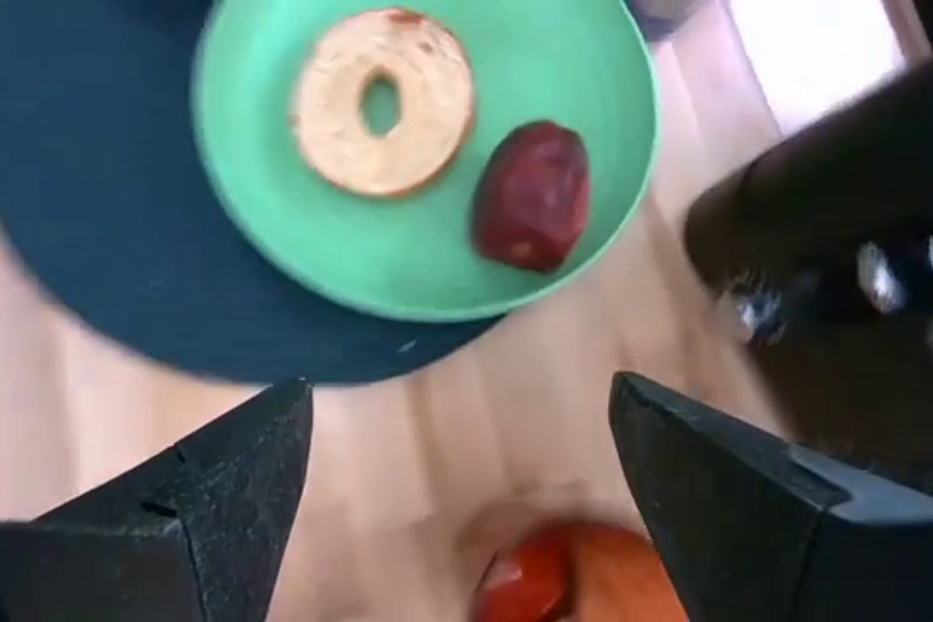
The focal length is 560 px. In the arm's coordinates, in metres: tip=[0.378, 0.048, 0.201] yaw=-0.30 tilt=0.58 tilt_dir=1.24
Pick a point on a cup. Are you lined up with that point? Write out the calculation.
Cup: at (565, 579)
Spot straight below the gripper: (439, 422)
Offset right in the image ≈ 0.067 m
Offset up in the image ≈ -0.082 m
Image right, in the arm's axes = (cos(yaw), sin(yaw)) = (cos(-0.30), sin(-0.30)) = (0.955, -0.296)
Image up, in the arm's axes = (-sin(yaw), cos(yaw)) = (0.296, 0.955)
Move = offset right × image right + offset up × image up = 0.067 × (0.955, -0.296) + (-0.082) × (0.296, 0.955) = (0.040, -0.098) m
Target = tip + move = (0.378, 0.048) + (0.040, -0.098) = (0.418, -0.050) m
Distance to move = √(0.040² + (-0.098)²) = 0.106 m
Lined up (within 0.02 m)? 0.106 ≥ 0.02, so no
